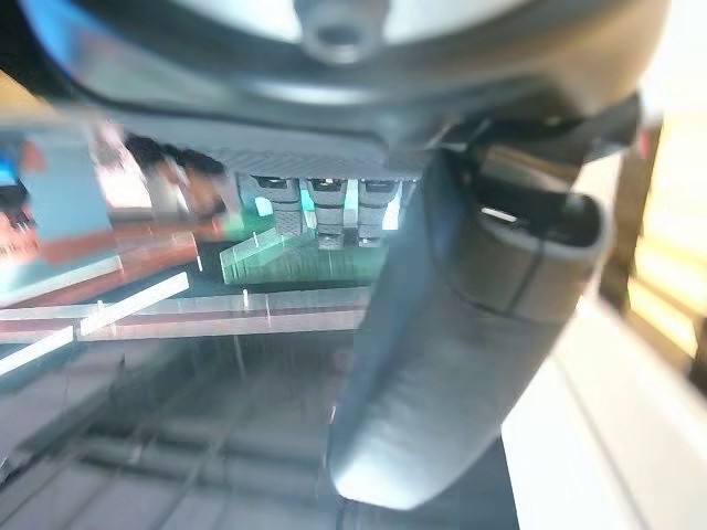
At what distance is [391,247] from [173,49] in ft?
0.156

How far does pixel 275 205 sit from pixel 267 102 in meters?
0.089

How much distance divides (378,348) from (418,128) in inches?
1.65

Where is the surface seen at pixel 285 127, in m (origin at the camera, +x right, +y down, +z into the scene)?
(-0.015, -0.026, 0.058)

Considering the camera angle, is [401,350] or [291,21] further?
[401,350]

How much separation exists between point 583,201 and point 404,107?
0.036 m

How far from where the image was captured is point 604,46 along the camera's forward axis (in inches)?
1.87

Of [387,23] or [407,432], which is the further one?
[407,432]

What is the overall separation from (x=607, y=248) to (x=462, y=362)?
3.3 centimetres

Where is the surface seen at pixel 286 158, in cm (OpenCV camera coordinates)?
(-1.8, -2.6, 7.3)

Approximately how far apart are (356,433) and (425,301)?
1.55 inches

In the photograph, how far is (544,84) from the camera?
0.049 m

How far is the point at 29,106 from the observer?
71 millimetres

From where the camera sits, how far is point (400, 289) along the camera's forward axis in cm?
6.4

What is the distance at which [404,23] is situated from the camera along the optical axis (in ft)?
0.140

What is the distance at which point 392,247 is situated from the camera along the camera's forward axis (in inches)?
2.59

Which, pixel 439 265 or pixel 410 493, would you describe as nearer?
pixel 439 265

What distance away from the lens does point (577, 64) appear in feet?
0.158

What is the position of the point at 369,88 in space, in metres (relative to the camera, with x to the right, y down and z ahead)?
(0.000, -0.028, 0.049)

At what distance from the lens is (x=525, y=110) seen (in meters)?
0.052

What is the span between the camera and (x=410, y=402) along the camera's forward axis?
0.069m
